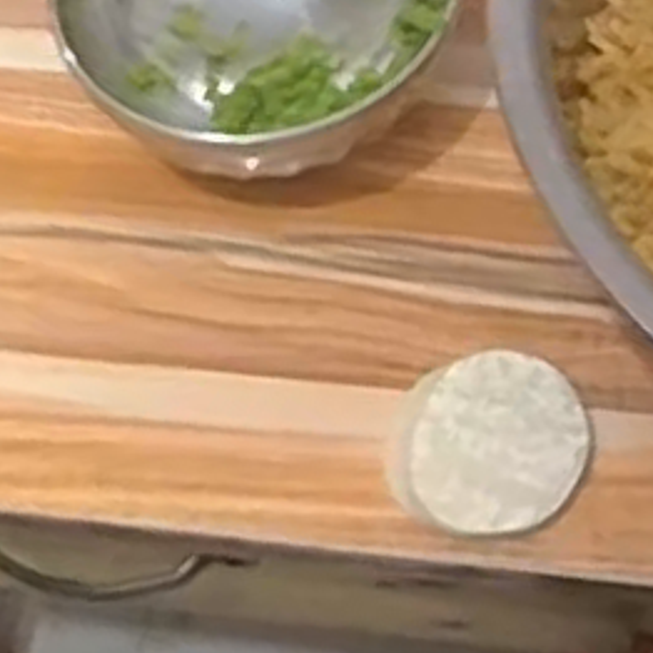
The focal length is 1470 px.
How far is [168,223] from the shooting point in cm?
58.3

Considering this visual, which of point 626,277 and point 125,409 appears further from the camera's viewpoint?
point 125,409

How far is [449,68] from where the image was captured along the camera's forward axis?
0.601m

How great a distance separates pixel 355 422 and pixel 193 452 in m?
0.059

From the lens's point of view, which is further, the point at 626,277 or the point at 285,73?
the point at 285,73

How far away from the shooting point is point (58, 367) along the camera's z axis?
564 millimetres

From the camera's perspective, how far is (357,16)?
59.1 cm

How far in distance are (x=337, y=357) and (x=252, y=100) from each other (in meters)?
0.107

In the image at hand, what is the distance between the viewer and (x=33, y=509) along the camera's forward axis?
53.6cm

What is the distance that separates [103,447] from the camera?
546mm

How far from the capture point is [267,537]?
1.724 ft

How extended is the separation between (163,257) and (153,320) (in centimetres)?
2.6

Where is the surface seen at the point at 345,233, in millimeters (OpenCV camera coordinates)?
(7, -36, 573)

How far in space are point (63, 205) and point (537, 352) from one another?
0.198 meters

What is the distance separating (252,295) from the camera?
1.850 feet

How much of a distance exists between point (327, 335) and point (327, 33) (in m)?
0.128

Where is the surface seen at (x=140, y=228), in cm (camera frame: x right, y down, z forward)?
(-7.2, -3.9, 58.4)

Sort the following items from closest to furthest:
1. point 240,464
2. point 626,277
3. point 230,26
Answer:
point 626,277
point 240,464
point 230,26

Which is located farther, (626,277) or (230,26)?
(230,26)

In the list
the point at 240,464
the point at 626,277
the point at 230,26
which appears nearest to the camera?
the point at 626,277

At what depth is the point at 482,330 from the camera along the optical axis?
0.547 metres

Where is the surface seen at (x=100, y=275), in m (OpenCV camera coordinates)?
(-0.087, -0.020, 0.578)

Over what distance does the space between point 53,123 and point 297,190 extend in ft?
0.355
